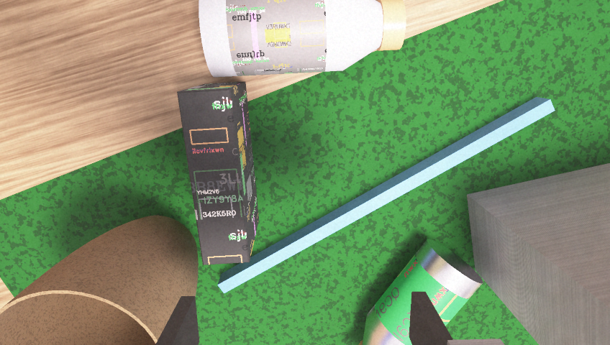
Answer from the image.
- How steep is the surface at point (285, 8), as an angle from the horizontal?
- 22°
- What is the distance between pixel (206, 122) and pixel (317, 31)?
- 8 cm
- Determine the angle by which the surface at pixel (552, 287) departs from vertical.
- 0°
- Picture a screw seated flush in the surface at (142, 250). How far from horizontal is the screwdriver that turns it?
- 4°
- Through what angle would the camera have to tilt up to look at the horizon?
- 73°
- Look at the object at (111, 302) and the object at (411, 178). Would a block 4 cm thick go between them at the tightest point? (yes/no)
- No
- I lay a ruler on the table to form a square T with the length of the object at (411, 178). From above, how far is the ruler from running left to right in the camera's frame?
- 64°
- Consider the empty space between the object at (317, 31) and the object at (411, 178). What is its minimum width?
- 9 cm
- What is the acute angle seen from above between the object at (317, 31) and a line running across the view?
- 3°
